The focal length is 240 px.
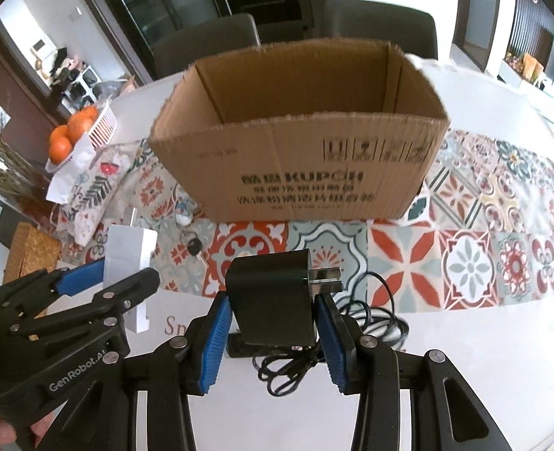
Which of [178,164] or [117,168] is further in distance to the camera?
[117,168]

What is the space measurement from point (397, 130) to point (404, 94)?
0.107 meters

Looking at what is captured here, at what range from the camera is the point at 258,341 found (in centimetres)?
12.5

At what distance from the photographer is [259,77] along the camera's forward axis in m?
0.245

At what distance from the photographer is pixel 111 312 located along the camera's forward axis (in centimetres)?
9.3

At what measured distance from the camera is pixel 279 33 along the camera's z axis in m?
1.344

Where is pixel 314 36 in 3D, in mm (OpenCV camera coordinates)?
(240, -1196, 1138)

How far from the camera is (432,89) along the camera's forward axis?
0.137 m

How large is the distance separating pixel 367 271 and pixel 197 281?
0.641ft

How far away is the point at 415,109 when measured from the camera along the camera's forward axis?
17.8 cm

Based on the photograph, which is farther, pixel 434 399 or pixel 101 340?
pixel 101 340

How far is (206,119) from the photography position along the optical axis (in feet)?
0.873

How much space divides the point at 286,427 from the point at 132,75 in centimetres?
206.7

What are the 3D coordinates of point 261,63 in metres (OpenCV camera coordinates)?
(-0.016, -0.186, 0.228)

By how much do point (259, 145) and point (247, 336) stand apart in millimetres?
126

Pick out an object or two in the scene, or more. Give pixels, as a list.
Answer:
- dark glass cabinet (176,0)
- patterned runner (480,255)

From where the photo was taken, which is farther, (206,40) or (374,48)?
(206,40)

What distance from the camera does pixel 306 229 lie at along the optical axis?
0.896 feet
